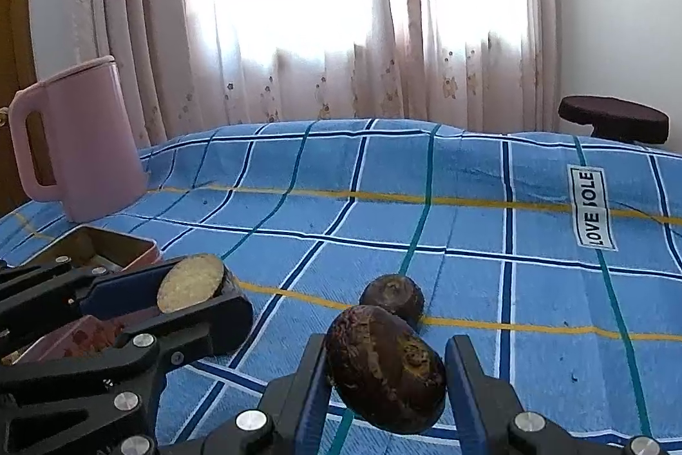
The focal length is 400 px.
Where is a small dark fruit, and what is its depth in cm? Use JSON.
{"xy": [383, 370], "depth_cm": 9.9}
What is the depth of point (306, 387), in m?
0.09
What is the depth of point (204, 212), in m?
0.41
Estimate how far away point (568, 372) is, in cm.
18.4
